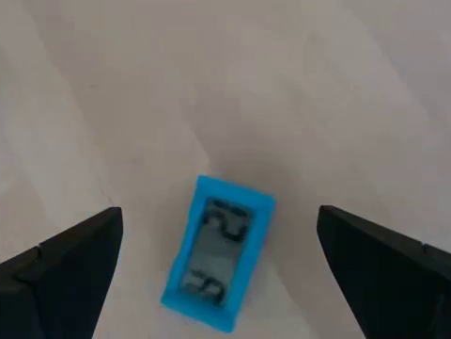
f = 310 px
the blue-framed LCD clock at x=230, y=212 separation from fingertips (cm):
2.5
